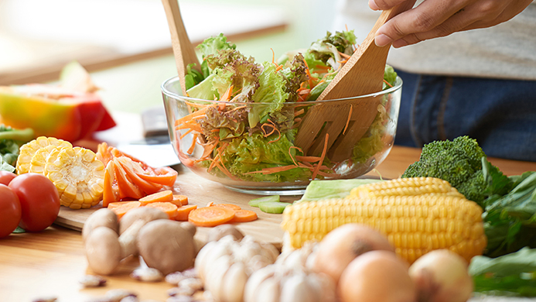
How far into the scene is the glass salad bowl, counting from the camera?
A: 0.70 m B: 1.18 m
B
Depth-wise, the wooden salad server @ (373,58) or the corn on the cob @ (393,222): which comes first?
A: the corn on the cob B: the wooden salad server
A
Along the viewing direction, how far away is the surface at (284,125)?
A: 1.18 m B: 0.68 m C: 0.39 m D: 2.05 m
A
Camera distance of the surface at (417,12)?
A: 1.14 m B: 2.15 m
A
